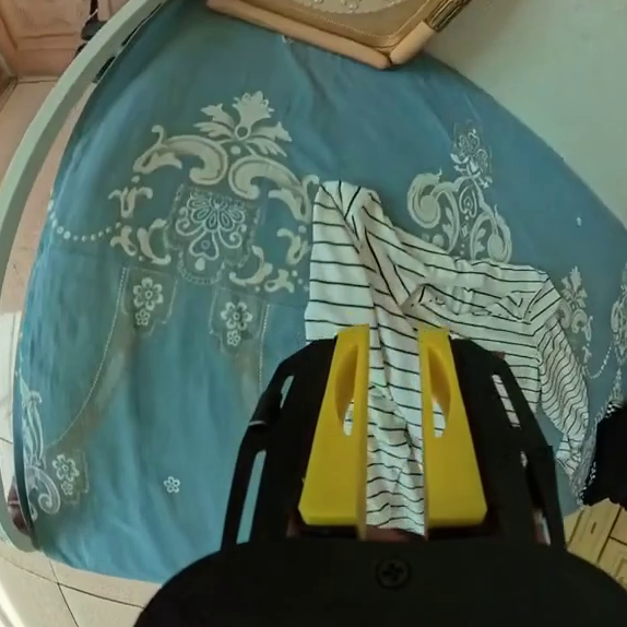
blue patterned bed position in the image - (138, 332)
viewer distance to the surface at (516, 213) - 0.373m
